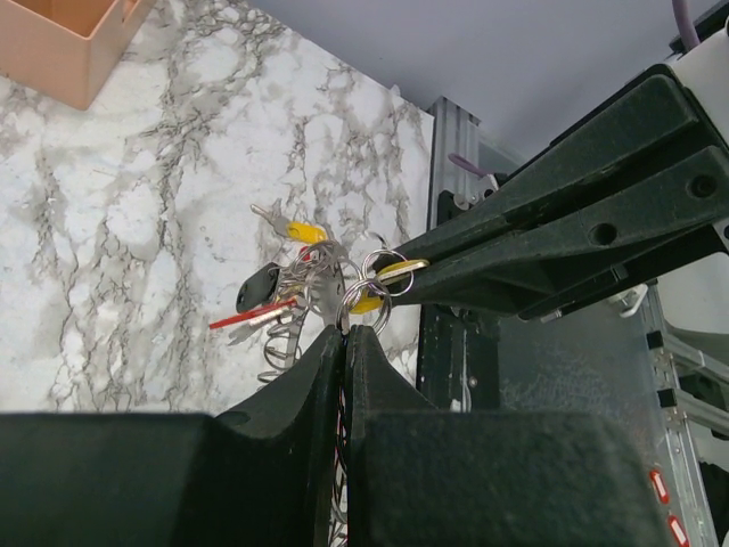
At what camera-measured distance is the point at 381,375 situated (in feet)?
0.321

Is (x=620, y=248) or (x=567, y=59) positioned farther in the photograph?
(x=567, y=59)

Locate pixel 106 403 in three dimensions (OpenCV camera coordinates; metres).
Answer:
(-0.206, 0.098, 0.348)

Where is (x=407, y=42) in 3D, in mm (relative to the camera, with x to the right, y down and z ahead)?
(60, -367, 689)

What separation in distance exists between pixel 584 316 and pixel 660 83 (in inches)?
26.10

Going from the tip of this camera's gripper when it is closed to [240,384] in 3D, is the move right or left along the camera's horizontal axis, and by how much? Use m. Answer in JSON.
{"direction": "left", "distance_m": 0.110}

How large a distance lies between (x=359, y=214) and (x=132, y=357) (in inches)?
12.15

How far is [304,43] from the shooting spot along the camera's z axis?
2.116 ft

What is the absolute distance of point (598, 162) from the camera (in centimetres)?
16.0

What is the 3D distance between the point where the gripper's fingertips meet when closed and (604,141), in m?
0.115

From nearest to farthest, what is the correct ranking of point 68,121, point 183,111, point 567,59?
1. point 68,121
2. point 183,111
3. point 567,59

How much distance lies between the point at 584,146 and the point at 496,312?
0.079 meters

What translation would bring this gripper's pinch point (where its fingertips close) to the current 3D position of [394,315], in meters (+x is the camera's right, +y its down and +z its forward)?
(0.038, 0.024, 0.386)

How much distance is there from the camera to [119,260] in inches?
15.52

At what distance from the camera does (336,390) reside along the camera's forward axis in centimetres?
9.3

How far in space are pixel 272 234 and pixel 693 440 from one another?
2.645 ft

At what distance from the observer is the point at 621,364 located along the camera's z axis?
751 millimetres

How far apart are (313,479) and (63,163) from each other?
1.483 feet

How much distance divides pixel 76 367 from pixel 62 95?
258 mm

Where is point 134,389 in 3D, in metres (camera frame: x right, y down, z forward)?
(-0.191, 0.089, 0.362)

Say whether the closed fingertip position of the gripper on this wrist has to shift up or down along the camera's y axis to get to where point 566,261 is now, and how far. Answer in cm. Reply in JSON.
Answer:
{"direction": "up", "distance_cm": 2.6}

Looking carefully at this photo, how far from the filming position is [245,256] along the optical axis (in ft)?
1.517

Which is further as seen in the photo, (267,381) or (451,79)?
(451,79)

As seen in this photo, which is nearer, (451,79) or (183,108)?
(183,108)

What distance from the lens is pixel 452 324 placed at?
1.902 ft

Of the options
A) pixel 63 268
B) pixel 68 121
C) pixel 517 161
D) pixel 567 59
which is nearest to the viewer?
pixel 63 268

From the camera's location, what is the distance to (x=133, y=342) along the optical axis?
1.232 feet
